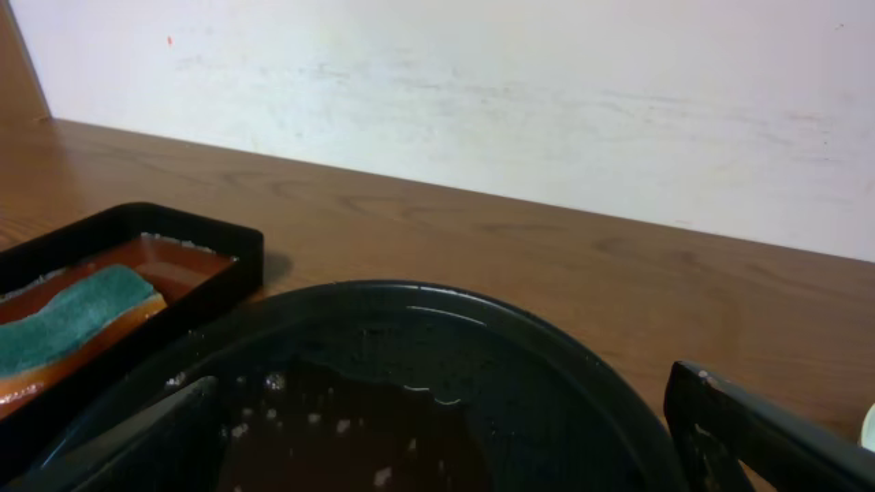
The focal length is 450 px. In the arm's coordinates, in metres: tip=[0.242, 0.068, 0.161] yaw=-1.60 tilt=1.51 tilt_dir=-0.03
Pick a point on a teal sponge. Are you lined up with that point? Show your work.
Teal sponge: at (44, 336)
Where the gripper would land if it went straight down: below the picture
Offset right in the picture ≈ -0.266 m
Offset up in the picture ≈ 0.168 m
Picture right, in the arm's axes = (cos(yaw), sin(yaw)) = (cos(-1.60), sin(-1.60)) = (-0.029, -1.000)
Picture up, in the arm's axes = (-sin(yaw), cos(yaw)) = (1.000, -0.029)
Move = offset right × picture right + offset up × picture up = -0.266 × (-0.029, -1.000) + 0.168 × (1.000, -0.029) = (0.176, 0.261) m
Goal = tip + move = (0.242, 0.068) + (0.176, 0.261) = (0.418, 0.329) m
Length of the move = √(0.176² + 0.261²) = 0.315 m
Lined up (within 0.02 m)? 0.315 ≥ 0.02, so no
